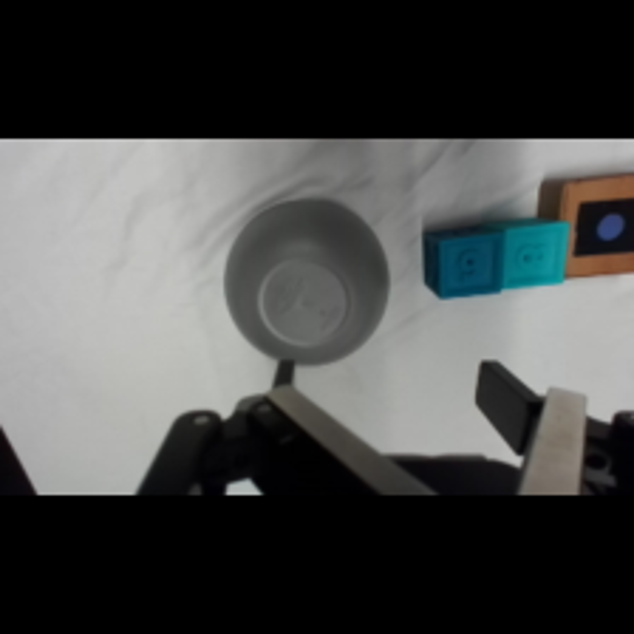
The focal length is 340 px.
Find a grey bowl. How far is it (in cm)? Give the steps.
Pixel: (307, 281)
Edges: (227, 283), (389, 283)
Apparent size = 389 − 227 = 162 px
Actual size ≈ 15.5 cm
Distance = focal length × actual size / apparent size = 340 × 15.5 / 162 = 32.5 cm
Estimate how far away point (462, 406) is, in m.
0.42
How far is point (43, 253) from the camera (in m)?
0.36
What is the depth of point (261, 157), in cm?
32.9
